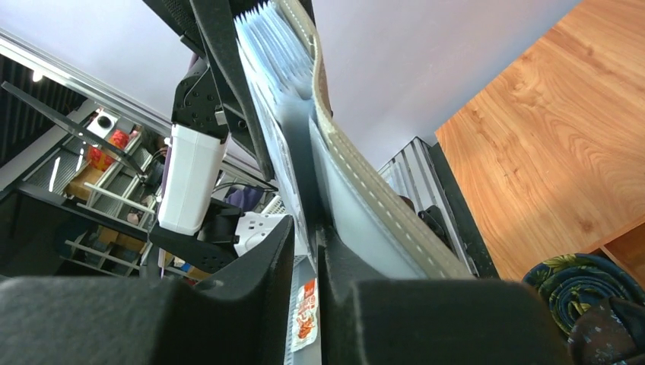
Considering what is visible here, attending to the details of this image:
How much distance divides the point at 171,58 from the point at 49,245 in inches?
172.36

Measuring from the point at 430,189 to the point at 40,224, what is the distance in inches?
184.36

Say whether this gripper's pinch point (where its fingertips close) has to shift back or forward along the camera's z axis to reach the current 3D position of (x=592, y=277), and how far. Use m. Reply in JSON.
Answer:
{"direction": "forward", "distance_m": 0.153}

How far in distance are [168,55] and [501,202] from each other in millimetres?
629

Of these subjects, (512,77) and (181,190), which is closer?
(181,190)

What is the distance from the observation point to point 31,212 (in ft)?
12.18

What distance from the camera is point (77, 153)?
3.93 meters

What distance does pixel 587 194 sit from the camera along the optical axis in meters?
0.38

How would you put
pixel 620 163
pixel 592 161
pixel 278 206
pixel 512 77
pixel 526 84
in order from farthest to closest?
pixel 278 206
pixel 512 77
pixel 526 84
pixel 592 161
pixel 620 163

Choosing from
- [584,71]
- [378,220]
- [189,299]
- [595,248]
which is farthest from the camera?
[584,71]

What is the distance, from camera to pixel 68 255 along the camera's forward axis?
3.84m

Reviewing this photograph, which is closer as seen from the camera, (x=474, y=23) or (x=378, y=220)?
(x=378, y=220)

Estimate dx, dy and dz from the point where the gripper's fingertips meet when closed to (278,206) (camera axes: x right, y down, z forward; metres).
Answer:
(-0.124, 0.064, 0.899)

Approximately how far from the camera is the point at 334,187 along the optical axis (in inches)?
4.44

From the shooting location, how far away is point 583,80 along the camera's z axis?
454mm

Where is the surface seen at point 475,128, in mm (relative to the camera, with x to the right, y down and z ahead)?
(282, -95, 591)

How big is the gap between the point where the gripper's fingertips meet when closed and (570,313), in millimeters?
311

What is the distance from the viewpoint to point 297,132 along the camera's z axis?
0.12 meters

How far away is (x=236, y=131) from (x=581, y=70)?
1.675 ft

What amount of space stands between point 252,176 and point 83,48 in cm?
41.0

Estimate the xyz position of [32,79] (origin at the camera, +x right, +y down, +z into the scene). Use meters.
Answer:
(-2.828, -0.995, 3.193)

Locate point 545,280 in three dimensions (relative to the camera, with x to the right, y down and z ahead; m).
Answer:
(0.226, 0.101, 0.324)

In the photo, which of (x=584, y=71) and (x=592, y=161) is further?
(x=584, y=71)

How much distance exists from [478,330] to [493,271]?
0.48m

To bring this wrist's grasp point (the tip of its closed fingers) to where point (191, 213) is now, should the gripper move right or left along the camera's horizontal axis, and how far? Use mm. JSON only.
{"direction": "left", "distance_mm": 159}

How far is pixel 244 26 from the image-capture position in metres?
0.13

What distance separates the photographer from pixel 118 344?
0.03 metres
